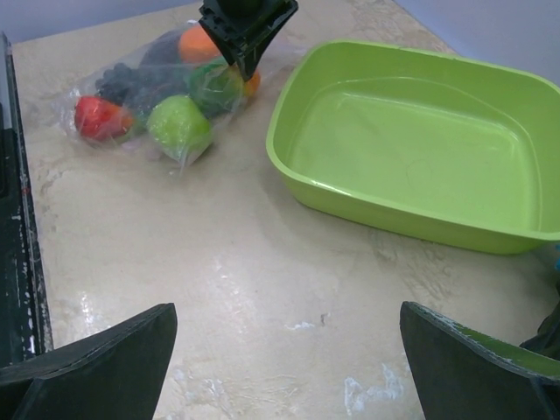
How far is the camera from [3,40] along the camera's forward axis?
0.685 m

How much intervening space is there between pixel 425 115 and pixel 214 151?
12.49 inches

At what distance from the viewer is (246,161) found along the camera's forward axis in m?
0.519

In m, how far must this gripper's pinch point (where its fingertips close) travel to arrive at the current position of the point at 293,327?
0.257

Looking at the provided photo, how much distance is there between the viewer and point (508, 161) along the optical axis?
510 mm

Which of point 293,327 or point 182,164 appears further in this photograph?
point 182,164

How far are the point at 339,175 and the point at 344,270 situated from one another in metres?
0.136

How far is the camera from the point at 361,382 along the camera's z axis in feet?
1.171

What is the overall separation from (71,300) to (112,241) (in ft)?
0.251

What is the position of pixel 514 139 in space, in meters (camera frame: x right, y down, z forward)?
(0.336, -0.101, 0.530)

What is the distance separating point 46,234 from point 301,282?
30.7 cm

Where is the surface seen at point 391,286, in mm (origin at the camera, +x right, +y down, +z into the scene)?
(123, 84, 413)

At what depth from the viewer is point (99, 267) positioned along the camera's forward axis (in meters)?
0.432

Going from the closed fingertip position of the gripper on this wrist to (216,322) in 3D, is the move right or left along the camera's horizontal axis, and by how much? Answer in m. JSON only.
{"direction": "left", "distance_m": 0.068}

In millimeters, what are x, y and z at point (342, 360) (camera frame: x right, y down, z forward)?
(62, 148, 369)

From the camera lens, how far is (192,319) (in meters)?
0.395

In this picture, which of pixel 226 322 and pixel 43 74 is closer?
pixel 226 322

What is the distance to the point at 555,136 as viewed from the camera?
1.539 ft

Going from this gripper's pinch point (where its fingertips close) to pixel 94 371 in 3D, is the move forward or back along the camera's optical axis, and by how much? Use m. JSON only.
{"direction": "back", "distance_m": 0.062}

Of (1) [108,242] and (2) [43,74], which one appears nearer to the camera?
(1) [108,242]

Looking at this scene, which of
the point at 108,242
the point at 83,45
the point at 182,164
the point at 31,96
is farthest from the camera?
the point at 83,45

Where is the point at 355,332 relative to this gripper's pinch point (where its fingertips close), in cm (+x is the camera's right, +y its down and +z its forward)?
(7.5, 8.7, 23.9)

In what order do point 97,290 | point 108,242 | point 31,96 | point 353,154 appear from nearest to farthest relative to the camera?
point 97,290, point 108,242, point 353,154, point 31,96

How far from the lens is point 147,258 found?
0.437 m

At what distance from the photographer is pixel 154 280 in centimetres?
42.1

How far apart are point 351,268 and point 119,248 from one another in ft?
0.879

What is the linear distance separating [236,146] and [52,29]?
0.476 metres
